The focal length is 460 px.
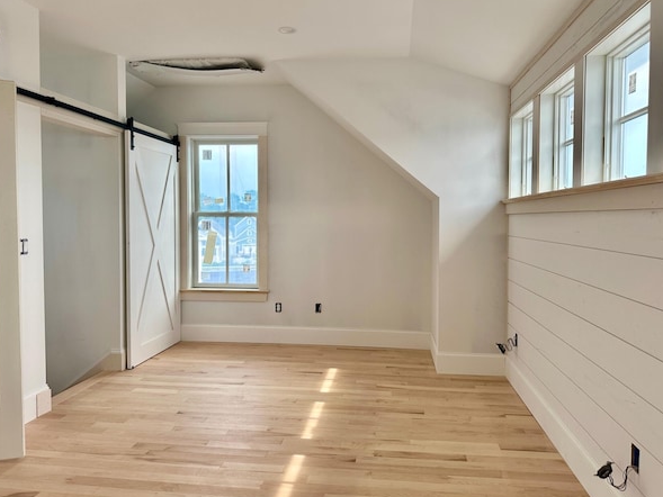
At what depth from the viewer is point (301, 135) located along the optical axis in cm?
503

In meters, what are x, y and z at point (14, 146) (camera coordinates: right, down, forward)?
(-1.75, -0.56, 2.51)

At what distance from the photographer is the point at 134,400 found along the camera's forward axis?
3.46 metres

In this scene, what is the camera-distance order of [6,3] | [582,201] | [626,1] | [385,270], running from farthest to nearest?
[385,270] > [6,3] > [582,201] > [626,1]

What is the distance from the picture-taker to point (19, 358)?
2582 mm

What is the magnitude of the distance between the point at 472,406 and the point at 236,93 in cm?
393

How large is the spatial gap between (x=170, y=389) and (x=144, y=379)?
37 centimetres

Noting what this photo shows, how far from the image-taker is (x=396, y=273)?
5.00 metres

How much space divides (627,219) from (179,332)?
4.52 meters

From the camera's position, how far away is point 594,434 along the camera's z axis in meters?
2.26

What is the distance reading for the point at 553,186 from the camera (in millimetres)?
3181

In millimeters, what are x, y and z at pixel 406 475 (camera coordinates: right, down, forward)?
(401, 1208, 2469)

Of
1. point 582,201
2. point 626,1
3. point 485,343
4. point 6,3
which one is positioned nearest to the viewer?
point 626,1

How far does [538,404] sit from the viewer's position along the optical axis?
3.11 m

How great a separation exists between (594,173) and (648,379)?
1.08 m

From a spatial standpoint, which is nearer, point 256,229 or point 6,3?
point 6,3

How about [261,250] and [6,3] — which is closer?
[6,3]

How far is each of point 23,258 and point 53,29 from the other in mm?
1813

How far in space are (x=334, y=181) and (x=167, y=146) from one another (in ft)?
5.95

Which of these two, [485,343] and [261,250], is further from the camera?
[261,250]

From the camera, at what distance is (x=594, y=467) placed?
2240mm

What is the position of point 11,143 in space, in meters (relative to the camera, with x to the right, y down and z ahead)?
(-1.76, -0.58, 2.51)

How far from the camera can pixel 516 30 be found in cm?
297
